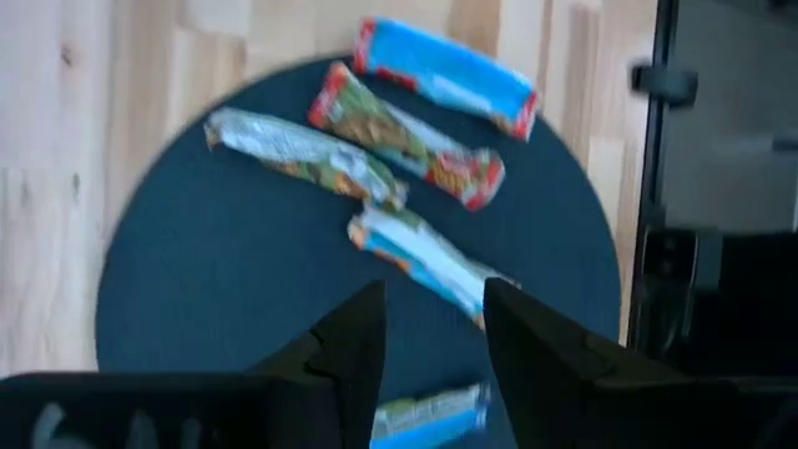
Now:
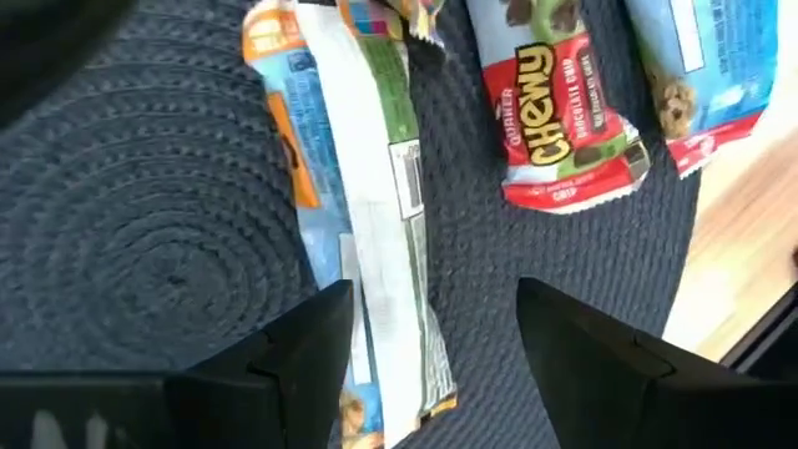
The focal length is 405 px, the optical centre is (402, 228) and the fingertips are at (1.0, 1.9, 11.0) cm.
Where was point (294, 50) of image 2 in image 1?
[370, 235]
